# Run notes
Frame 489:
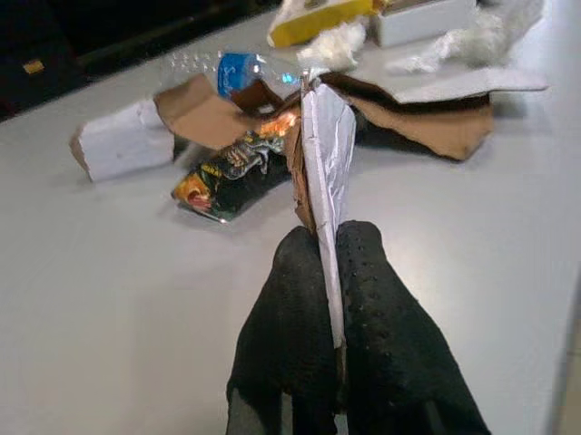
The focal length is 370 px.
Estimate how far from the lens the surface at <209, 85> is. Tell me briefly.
It's roughly 0.30 m from the lens.
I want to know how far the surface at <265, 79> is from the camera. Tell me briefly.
It's about 0.31 m away.
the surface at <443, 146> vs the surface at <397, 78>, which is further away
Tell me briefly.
It's the surface at <397, 78>.
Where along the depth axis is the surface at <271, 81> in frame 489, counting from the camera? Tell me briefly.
Close to 0.31 m.
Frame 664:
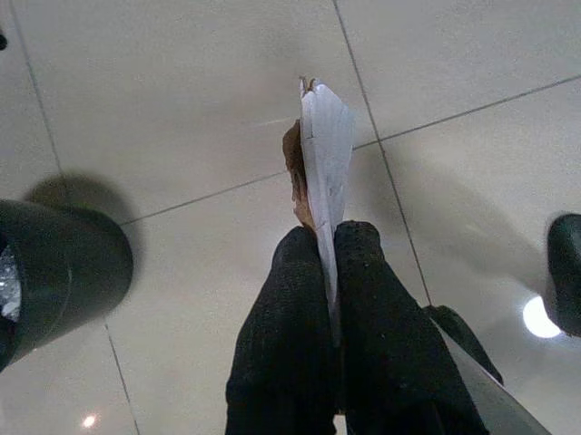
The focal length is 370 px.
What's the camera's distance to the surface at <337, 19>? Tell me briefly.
Maybe 0.60 m.
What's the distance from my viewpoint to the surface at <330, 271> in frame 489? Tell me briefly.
The depth is 0.07 m.
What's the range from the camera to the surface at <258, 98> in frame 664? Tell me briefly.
About 0.63 m from the camera.
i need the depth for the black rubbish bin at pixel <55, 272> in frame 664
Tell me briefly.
0.46 m.
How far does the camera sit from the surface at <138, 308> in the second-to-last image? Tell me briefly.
Somewhere near 0.17 m.
